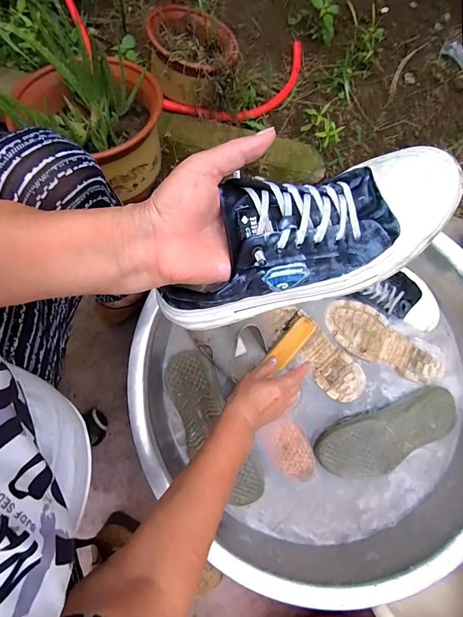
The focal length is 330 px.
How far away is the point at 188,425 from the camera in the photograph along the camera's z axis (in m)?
0.575

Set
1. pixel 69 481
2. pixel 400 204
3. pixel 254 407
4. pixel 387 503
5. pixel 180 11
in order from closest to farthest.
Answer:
pixel 400 204, pixel 69 481, pixel 254 407, pixel 387 503, pixel 180 11

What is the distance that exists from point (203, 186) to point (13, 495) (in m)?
0.230

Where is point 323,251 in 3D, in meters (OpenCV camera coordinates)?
(0.075, -0.047, 0.273)

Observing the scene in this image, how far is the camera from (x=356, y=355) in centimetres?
63.3

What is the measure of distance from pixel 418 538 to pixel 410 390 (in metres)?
0.236

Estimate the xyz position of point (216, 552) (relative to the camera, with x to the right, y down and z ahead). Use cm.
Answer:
(-2.3, 36.1, 50.4)

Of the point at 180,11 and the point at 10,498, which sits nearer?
the point at 10,498

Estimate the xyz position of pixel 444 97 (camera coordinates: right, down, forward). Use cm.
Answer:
(60.1, -59.5, 92.2)

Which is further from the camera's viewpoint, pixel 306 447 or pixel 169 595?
pixel 306 447

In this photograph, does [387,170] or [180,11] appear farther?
[180,11]

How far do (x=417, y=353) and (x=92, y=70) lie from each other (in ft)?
2.579

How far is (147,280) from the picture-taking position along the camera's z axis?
24.0cm

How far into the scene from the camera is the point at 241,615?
638mm

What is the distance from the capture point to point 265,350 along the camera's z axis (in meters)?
0.610

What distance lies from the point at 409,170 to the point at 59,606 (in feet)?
1.293

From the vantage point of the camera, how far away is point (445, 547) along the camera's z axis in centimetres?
52.3

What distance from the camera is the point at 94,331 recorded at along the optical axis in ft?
2.284

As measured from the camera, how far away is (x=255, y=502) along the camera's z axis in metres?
0.588

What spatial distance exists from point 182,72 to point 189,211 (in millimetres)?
669

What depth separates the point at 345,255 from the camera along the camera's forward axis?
0.278 m

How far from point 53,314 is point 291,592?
516 millimetres

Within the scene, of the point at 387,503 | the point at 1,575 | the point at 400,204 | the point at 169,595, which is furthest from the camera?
the point at 387,503
